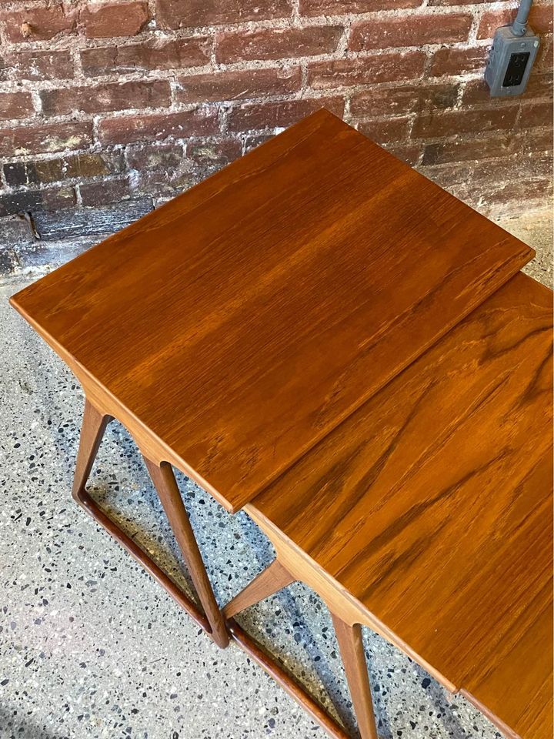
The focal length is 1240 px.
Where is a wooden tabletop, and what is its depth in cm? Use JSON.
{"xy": [270, 299], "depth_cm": 154.9}
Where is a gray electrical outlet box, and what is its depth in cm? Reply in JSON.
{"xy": [510, 61], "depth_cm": 192.3}
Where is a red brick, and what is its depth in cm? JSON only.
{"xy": [106, 97], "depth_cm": 184.8}
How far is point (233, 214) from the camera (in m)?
1.617
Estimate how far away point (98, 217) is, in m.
2.017
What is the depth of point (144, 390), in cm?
146.7
